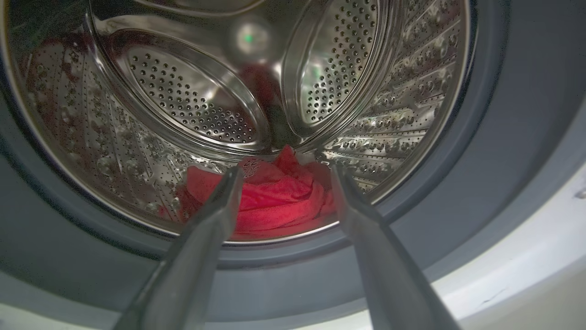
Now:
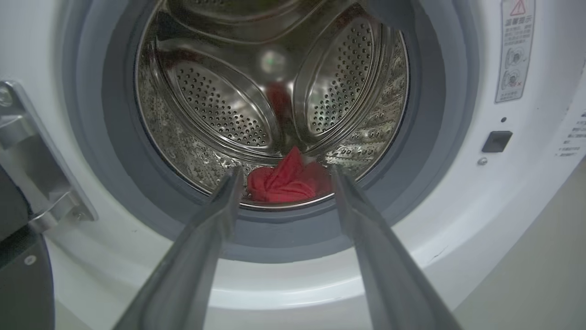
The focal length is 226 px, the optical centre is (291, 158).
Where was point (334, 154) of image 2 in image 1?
[334, 147]
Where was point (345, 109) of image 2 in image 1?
[345, 92]
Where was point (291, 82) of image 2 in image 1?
[278, 63]
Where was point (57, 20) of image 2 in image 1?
out of view
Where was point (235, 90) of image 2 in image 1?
[207, 79]
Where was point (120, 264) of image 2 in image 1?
out of view
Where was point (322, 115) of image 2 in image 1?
[318, 101]
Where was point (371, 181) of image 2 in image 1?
[403, 208]
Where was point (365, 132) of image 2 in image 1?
[372, 120]
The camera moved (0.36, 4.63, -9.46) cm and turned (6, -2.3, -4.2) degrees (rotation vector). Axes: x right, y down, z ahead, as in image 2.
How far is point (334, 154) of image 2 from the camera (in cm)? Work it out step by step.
Match in image 1: (334, 147)
Lens distortion: small
Corrected for the turn = (334, 147) rotated by (-6, 2.3, 4.2) degrees = (343, 174)
Shift in y = 174 - 154 = 20 px
Pixels from centre = 174 - 158 = 16 px
Depth = (focal length × move down - pixels from centre × move ahead) / shift = (226 × 4.63 - 16 × (-9.46)) / 20 = (1046.38 - (-151.36)) / 20 = 1197.74 / 20 = 59.9 cm
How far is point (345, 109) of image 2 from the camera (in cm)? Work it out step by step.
Match in image 1: (345, 92)
Lens distortion: small
Corrected for the turn = (345, 92) rotated by (-6, 2.3, 4.2) degrees = (357, 121)
Shift in x = 357 - 345 = 12 px
Pixels from centre = 357 - 291 = 66 px
Depth = (focal length × move right - pixels from centre × move ahead) / shift = (226 × 0.36 - 66 × (-9.46)) / 12 = (81.36 - (-624.36)) / 12 = 705.72 / 12 = 58.8 cm
